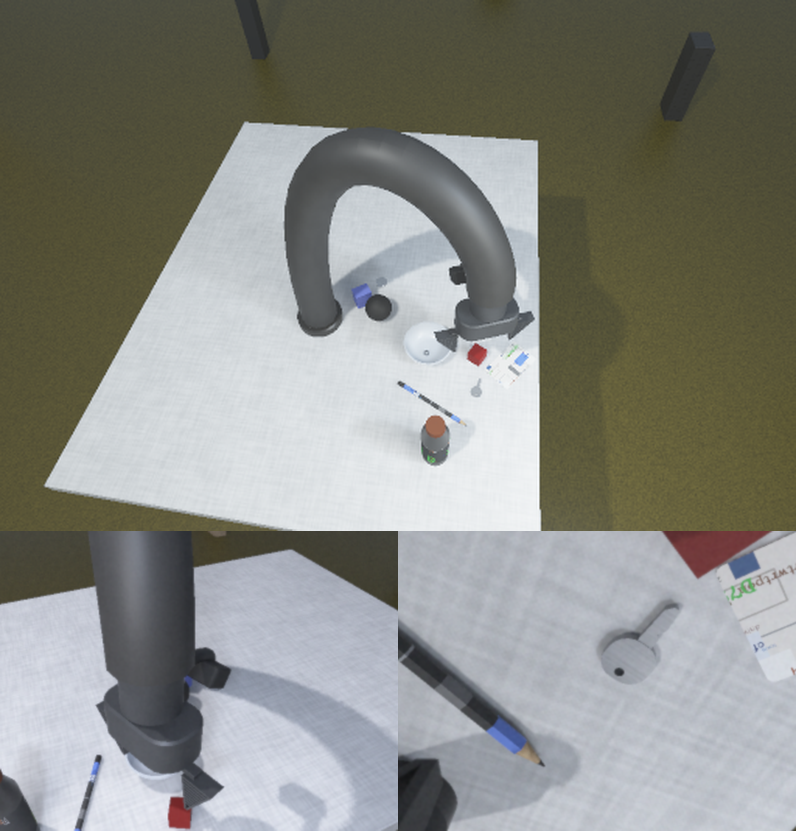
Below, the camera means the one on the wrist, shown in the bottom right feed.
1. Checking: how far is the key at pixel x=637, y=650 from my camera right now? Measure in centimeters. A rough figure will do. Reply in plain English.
From where the picture was taken, the key at pixel x=637, y=650 is about 21 centimeters away.
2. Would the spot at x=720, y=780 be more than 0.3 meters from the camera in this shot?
No.
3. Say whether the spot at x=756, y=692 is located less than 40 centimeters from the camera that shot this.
Yes.
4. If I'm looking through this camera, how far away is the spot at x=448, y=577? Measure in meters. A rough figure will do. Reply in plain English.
The z-distance from the camera to the spot at x=448, y=577 is 0.20 meters.
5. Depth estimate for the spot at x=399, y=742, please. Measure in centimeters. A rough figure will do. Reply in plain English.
The estimated depth of the spot at x=399, y=742 from the camera is 25 centimeters.
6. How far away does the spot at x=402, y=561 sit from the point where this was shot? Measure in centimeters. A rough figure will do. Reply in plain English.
The spot at x=402, y=561 is at a depth of 20 centimeters.
